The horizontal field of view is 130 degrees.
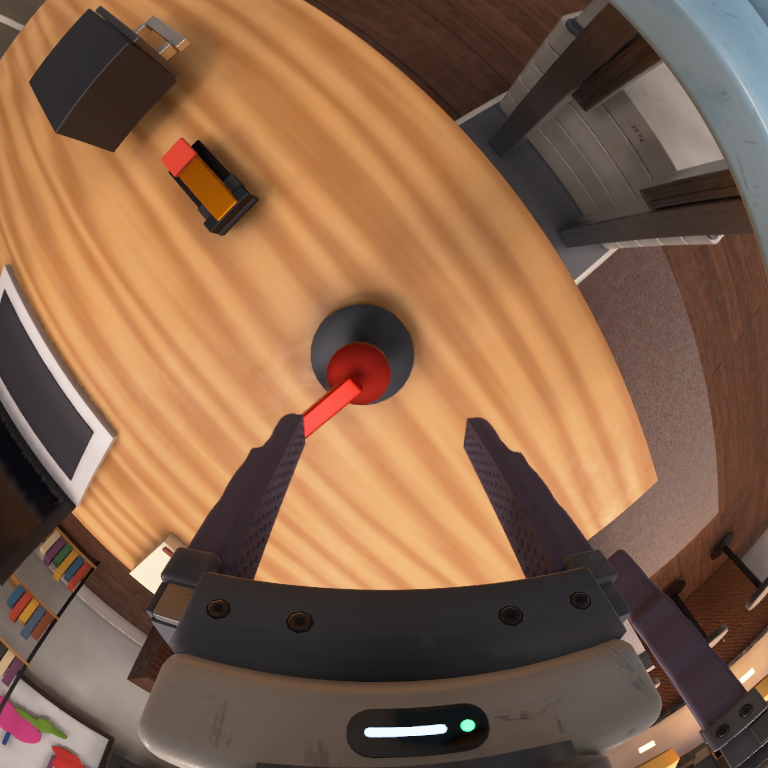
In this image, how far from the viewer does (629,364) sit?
3.635 feet

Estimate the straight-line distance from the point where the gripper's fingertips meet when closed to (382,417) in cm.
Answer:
19.1

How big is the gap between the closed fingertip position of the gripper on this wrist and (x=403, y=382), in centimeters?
15.2

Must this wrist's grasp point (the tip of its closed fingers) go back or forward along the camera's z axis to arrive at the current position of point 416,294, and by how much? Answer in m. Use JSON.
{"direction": "forward", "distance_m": 0.151}

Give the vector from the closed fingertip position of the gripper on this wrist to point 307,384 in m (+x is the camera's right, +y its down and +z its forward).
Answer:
(-0.080, -0.023, 0.177)

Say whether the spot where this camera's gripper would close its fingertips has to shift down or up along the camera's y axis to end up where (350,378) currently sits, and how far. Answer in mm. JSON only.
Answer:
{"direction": "up", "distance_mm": 27}

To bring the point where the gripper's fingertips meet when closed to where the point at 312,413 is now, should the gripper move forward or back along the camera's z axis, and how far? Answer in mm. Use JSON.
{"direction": "forward", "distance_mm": 69}

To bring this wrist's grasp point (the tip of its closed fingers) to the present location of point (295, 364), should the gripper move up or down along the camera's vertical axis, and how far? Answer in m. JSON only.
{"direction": "up", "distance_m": 0.044}

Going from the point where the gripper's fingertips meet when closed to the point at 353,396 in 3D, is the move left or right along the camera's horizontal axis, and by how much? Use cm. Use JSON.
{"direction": "left", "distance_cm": 2.2}

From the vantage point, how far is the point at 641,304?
1.033 meters

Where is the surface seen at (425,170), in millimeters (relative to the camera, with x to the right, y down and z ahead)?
(40, -206, 279)

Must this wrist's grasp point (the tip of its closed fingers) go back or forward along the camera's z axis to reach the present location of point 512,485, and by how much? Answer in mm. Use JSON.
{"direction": "back", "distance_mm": 60}

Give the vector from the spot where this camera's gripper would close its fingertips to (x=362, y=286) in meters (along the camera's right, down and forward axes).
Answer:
(-0.021, -0.117, 0.148)

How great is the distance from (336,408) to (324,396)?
12 mm

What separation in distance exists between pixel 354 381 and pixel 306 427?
0.050 meters

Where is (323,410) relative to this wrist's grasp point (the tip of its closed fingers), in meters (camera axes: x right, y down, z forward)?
(-0.043, -0.005, 0.068)

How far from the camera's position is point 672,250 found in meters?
0.967

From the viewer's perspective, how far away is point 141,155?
0.254 m

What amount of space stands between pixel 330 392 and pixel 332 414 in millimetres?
16

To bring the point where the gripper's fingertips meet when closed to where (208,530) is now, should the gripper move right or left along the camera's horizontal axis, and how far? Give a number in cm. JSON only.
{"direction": "left", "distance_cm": 4.9}
